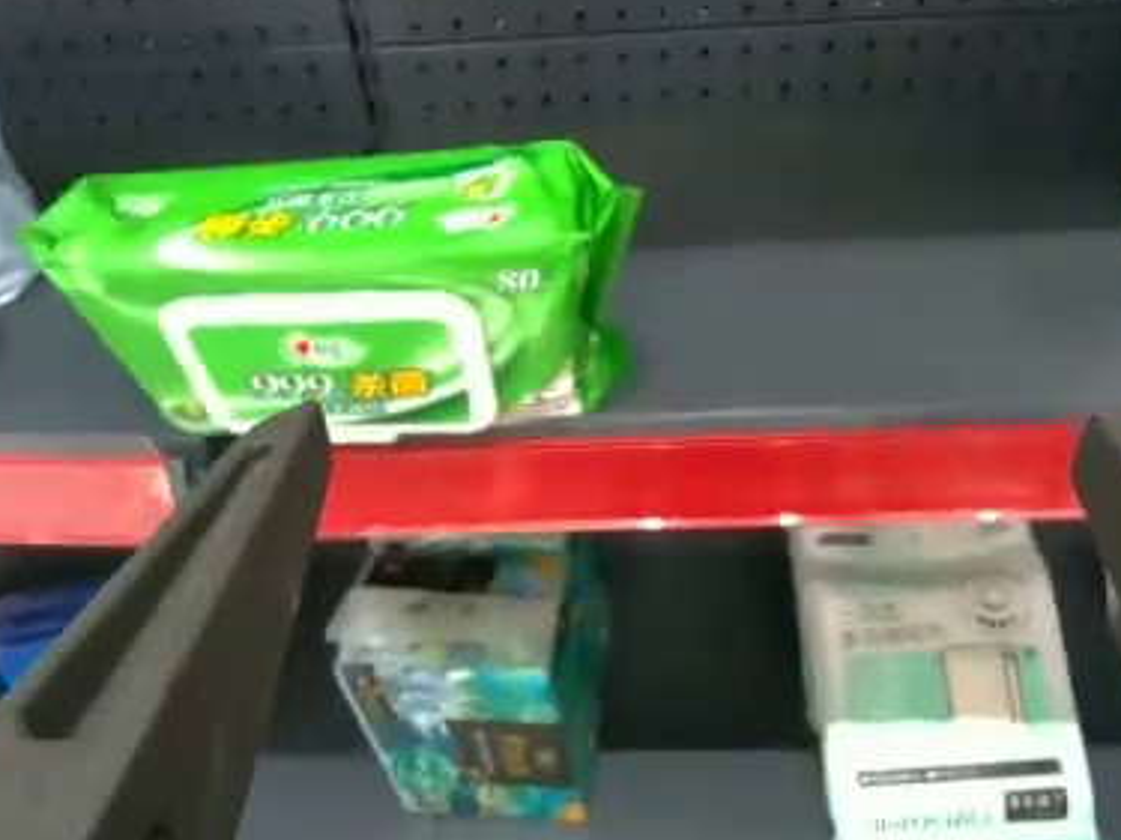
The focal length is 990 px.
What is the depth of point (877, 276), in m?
0.467
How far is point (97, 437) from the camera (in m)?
0.404
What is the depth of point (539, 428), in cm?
40.1
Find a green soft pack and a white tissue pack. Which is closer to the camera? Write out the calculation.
Green soft pack: pixel (381, 288), depth ≈ 34.2 cm
White tissue pack: pixel (925, 596), depth ≈ 69.0 cm
Comparison: 34.2 < 69.0
Closer to the camera: green soft pack
